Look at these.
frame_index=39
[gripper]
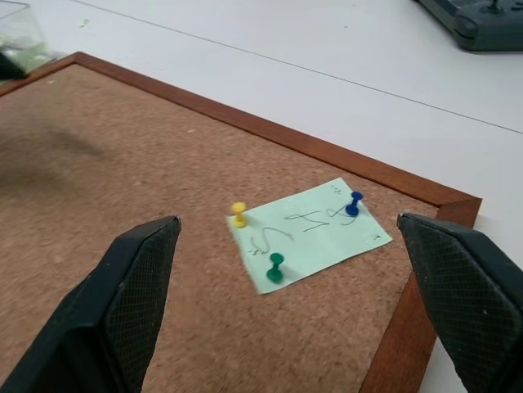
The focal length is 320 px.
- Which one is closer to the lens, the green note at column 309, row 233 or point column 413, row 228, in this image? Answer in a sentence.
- Between point column 413, row 228 and the green note at column 309, row 233, the nearer to the camera turns out to be point column 413, row 228.
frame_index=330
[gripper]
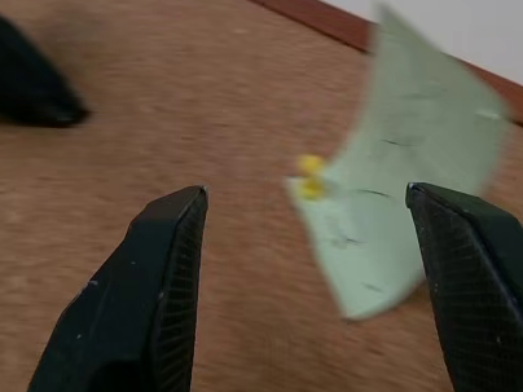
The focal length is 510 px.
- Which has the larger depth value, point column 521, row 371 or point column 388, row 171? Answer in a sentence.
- Between point column 388, row 171 and point column 521, row 371, the one that lies farther from the camera is point column 388, row 171.
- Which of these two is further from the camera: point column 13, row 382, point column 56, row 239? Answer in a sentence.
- Of point column 13, row 382 and point column 56, row 239, the more remote from the camera is point column 56, row 239.
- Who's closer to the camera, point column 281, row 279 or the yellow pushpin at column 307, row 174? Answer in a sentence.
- Of point column 281, row 279 and the yellow pushpin at column 307, row 174, the lower depth value goes to point column 281, row 279.
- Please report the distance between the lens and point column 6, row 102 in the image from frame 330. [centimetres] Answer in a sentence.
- Looking through the camera, point column 6, row 102 in the image from frame 330 is about 17.7cm away.
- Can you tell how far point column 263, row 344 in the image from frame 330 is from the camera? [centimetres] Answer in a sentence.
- The distance between the lens and point column 263, row 344 in the image from frame 330 is 13.2cm.
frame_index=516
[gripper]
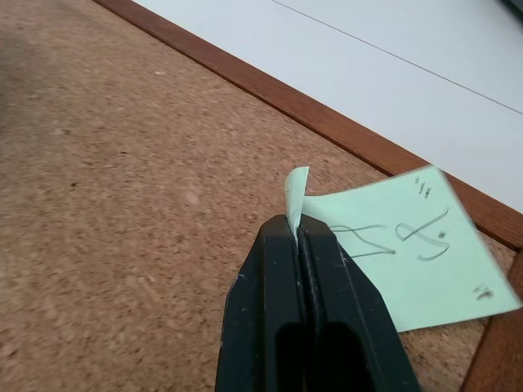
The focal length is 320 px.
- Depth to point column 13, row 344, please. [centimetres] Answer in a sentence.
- The estimated depth of point column 13, row 344 from the camera is 8.1cm.
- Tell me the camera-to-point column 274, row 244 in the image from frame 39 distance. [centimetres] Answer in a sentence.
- Seen from the camera, point column 274, row 244 in the image from frame 39 lies at a depth of 16.4cm.
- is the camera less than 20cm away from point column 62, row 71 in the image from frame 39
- no
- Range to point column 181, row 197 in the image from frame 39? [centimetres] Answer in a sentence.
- Along the camera's viewing axis, point column 181, row 197 in the image from frame 39 is 18.9cm out.
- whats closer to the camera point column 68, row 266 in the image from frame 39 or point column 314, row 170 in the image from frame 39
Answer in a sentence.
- Of the two, point column 68, row 266 in the image from frame 39 and point column 314, row 170 in the image from frame 39, the one nearest the camera is point column 68, row 266 in the image from frame 39.
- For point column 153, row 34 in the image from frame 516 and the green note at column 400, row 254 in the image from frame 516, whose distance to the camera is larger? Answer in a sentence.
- Of point column 153, row 34 in the image from frame 516 and the green note at column 400, row 254 in the image from frame 516, the one sitting further away is point column 153, row 34 in the image from frame 516.
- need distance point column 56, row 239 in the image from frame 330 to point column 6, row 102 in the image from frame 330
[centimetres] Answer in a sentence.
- Point column 6, row 102 in the image from frame 330 lies at a distance from point column 56, row 239 in the image from frame 330 of about 5.7cm.
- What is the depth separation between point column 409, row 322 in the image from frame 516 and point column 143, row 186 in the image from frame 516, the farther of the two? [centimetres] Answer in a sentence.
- Seen from the camera, point column 143, row 186 in the image from frame 516 lies further off than point column 409, row 322 in the image from frame 516 by about 2.7cm.
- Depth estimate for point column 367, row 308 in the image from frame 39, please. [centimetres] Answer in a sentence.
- Point column 367, row 308 in the image from frame 39 is at a depth of 14.0cm.
